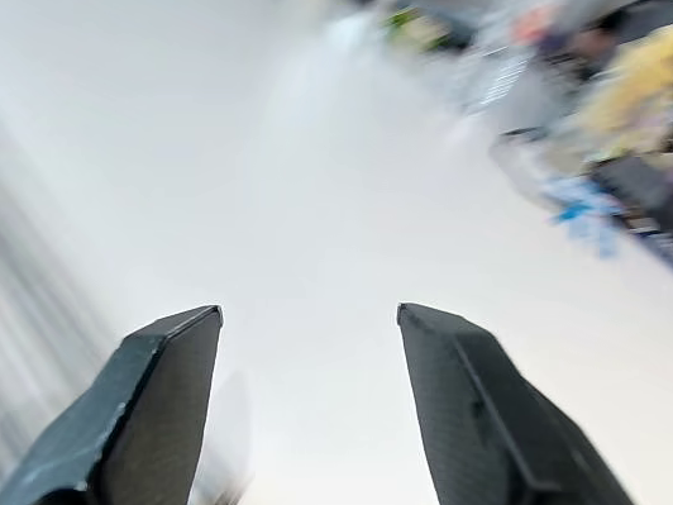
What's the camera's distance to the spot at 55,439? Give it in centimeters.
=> The spot at 55,439 has a depth from the camera of 5.2 centimeters.
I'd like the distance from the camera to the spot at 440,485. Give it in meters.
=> The depth of the spot at 440,485 is 0.074 meters.
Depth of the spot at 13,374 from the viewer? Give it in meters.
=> Along the camera's viewing axis, the spot at 13,374 is 0.142 meters out.
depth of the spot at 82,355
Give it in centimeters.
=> In this image, the depth of the spot at 82,355 is roughly 15.8 centimeters.
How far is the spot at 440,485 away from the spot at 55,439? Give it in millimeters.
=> In the real scene, the spot at 440,485 and the spot at 55,439 are separated by 69 millimeters, point to point.
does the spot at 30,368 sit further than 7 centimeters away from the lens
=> Yes.
